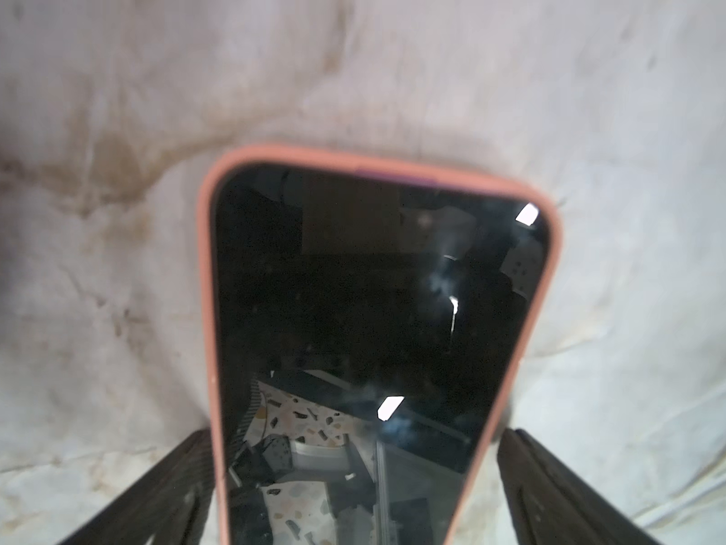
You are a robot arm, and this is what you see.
Which one is closer to the lens, the spot at (x=668, y=410) or the spot at (x=40, y=94), in this image?
[A] the spot at (x=668, y=410) [B] the spot at (x=40, y=94)
=> B
What distance is there between the spot at (x=270, y=40) and the spot at (x=134, y=127)?
[A] 5 cm [B] 3 cm
=> B
Is the spot at (x=335, y=394) located more distant from the camera compared to the spot at (x=150, y=89)?
[A] Yes [B] No
=> A
Length of the straight line joining the spot at (x=150, y=89) and the spot at (x=335, y=394)?
[A] 27 cm [B] 15 cm [C] 8 cm
=> C
Of the spot at (x=374, y=376) and the spot at (x=270, y=40), which one is farther from the camera?
[A] the spot at (x=374, y=376) [B] the spot at (x=270, y=40)
=> A
Give the depth of the spot at (x=134, y=127) relative to the camera.
[A] 6 cm [B] 12 cm
=> A
what's the real distance the spot at (x=668, y=410) to the spot at (x=374, y=376)
[A] 15 cm [B] 10 cm
=> B
